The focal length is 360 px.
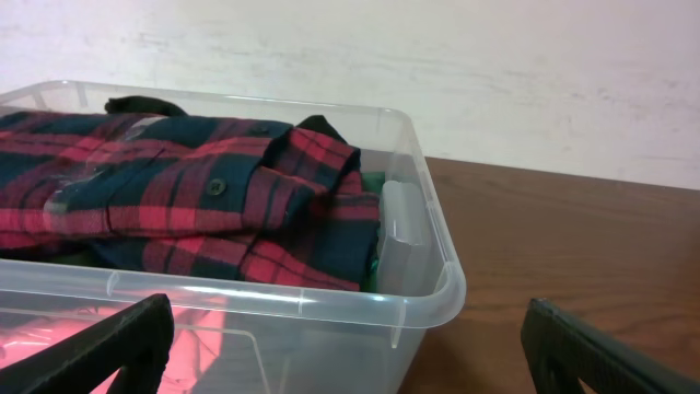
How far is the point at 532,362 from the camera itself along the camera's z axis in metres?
0.091

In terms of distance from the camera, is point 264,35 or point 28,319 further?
point 264,35

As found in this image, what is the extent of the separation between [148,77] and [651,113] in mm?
798

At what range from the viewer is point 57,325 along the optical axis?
17.8 cm

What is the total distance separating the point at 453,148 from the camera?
0.587 metres

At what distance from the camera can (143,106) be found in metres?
0.334

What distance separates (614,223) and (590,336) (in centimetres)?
50.5

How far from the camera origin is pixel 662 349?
0.983ft

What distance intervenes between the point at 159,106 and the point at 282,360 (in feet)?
0.872

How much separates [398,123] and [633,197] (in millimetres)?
438

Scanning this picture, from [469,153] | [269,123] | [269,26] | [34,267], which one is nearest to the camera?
[34,267]

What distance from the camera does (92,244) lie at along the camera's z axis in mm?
186

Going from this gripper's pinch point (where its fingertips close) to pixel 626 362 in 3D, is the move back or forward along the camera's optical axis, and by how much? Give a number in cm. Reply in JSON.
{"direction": "back", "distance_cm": 3.2}

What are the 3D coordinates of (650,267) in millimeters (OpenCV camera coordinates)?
(342, 81, 396)

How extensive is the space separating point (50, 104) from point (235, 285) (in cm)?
35.6

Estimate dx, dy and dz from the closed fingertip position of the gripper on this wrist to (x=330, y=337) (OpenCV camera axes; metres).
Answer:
(-0.007, 0.032, 0.073)

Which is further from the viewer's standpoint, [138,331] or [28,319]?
[28,319]

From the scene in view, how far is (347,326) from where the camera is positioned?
0.153m

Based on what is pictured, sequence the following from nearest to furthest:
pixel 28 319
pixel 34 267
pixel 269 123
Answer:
pixel 34 267 → pixel 28 319 → pixel 269 123

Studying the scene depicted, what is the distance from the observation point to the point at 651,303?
346 millimetres

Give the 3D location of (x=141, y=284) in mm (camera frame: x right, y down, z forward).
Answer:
(-78, 34, 134)

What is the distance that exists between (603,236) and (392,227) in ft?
1.176

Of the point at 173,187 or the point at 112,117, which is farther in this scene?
the point at 112,117

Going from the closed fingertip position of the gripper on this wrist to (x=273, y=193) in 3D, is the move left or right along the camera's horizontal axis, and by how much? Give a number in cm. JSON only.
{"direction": "left", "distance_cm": 3.8}

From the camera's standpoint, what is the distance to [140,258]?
18.3cm

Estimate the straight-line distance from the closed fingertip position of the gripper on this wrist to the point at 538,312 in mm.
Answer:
49

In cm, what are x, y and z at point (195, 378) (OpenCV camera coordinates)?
(-8.9, 10.8, 20.8)
